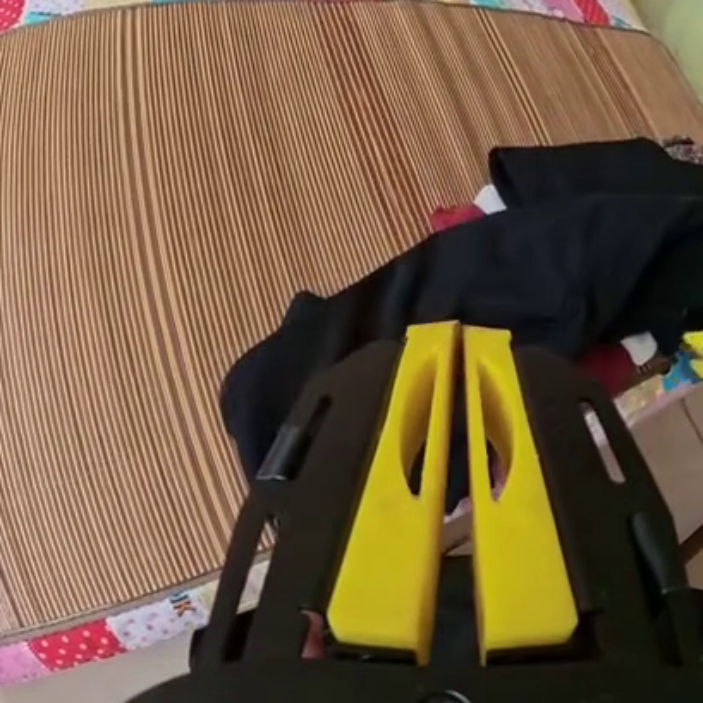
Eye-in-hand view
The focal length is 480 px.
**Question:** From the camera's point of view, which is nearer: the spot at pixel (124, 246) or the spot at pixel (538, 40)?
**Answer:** the spot at pixel (124, 246)

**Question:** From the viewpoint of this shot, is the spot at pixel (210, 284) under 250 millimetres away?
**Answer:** no

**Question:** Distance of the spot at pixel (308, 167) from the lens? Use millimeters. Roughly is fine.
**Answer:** about 631 millimetres

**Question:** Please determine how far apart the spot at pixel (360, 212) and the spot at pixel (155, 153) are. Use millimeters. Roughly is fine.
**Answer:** about 283 millimetres

